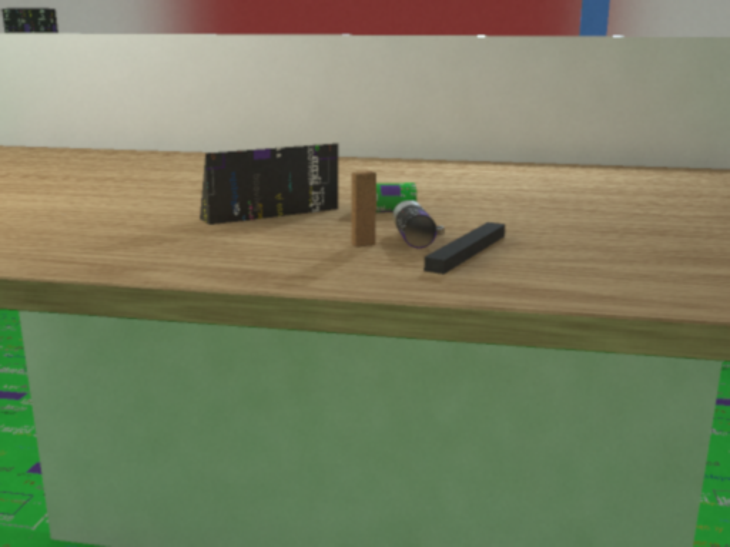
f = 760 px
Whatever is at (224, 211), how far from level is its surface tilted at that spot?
90 deg.
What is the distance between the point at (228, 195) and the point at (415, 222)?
0.215 m.
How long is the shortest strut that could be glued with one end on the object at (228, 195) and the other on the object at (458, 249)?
0.189 m.
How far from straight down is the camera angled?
72 deg.
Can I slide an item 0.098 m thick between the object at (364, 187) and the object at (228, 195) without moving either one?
Yes.
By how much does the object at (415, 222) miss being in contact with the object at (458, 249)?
0.022 m.
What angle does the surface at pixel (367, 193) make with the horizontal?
90 deg.
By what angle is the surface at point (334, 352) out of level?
90 deg.
